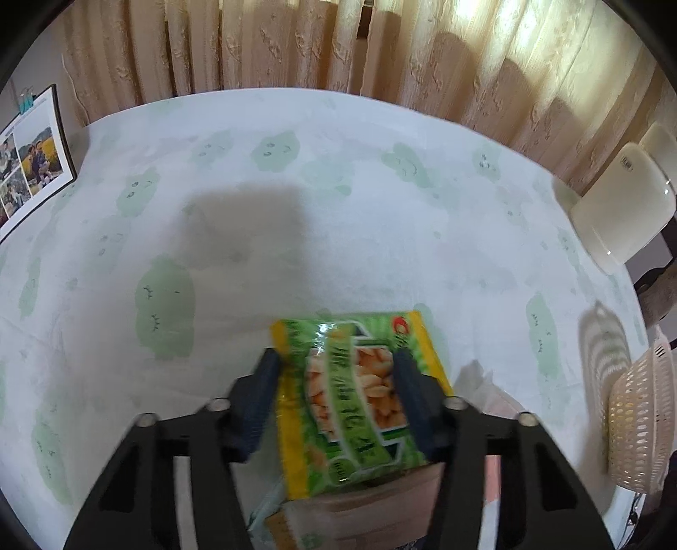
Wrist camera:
> Hey, which is nearer the camera, pixel 171,211 or pixel 452,437? Tell me briefly.
The nearer one is pixel 452,437.
> Pixel 392,100 closer than pixel 560,264? Write 1 for yes and 0 for no.
0
> Pixel 242,395 — depth? Round it. Tell me briefly.
Pixel 242,395 sits about 8 cm away.
> How far is pixel 311,226 from me, looking through this camera? Round it. Tell me briefly.
It's roughly 17 cm from the lens.
> Where along the depth axis is pixel 177,100, counting from the camera? Round it. Tell me briefly.
The camera is 20 cm from pixel 177,100.
> How far off is pixel 560,264 from pixel 242,395? Round it. Tell me briefly.
About 31 cm apart.
